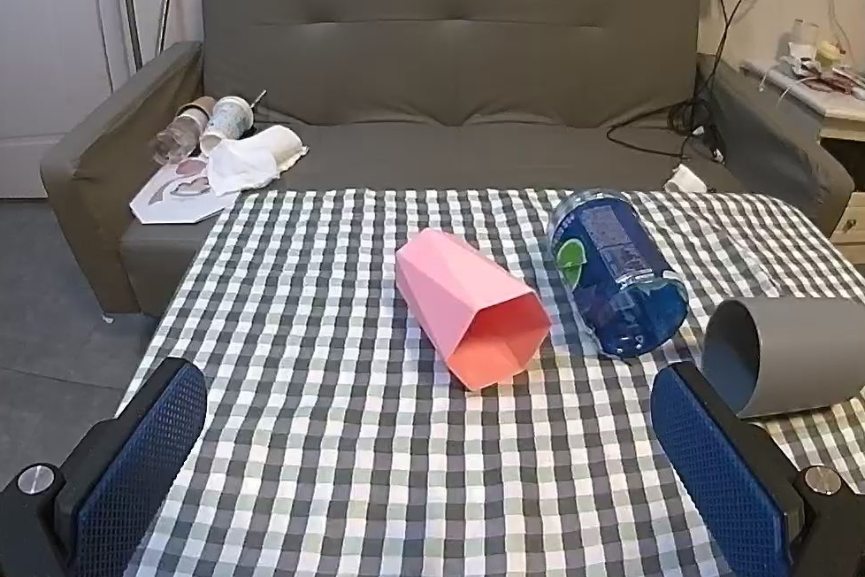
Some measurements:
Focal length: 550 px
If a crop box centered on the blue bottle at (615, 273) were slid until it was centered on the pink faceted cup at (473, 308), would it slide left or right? Left.
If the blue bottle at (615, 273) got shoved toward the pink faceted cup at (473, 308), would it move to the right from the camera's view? No.
